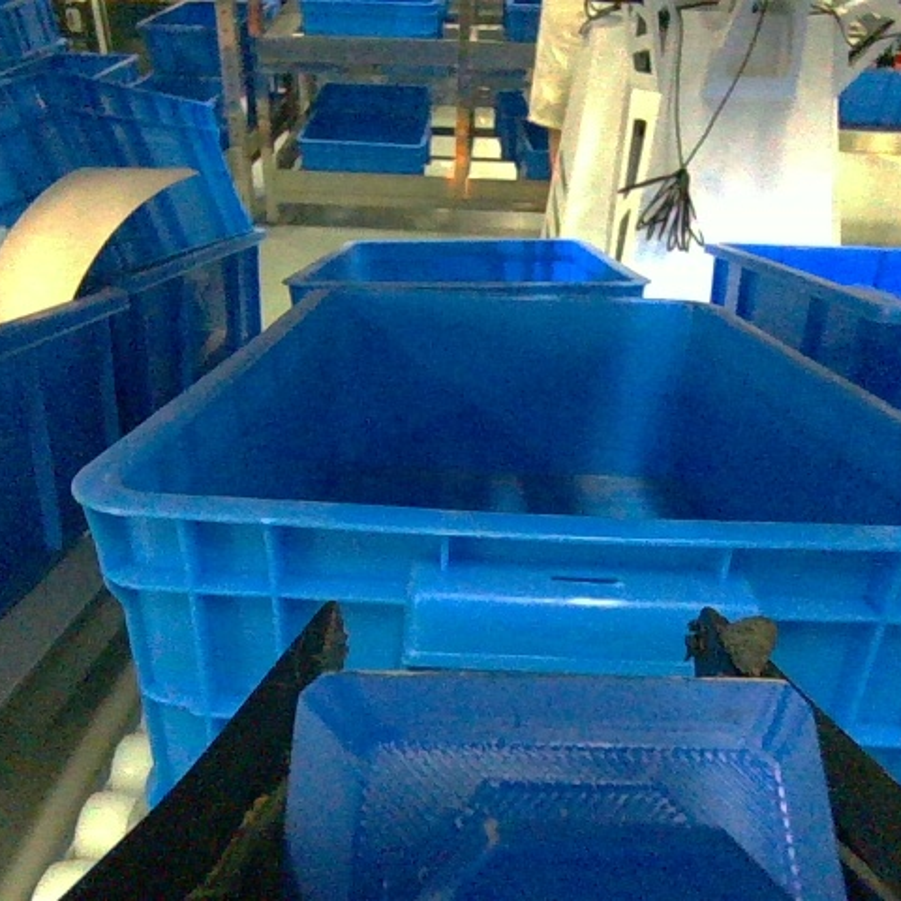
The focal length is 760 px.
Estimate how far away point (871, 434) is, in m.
0.34
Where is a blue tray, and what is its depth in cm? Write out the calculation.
Pixel: (438, 783)
Endpoints: (290, 787), (824, 787)
Apparent size = 824 − 290 = 534 px
Physical size ≈ 4.4 cm
Depth = focal length × physical size ÷ apparent size = 760 × 4.4 ÷ 534 = 6.3 cm
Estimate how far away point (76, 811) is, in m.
0.34
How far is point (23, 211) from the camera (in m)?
0.62
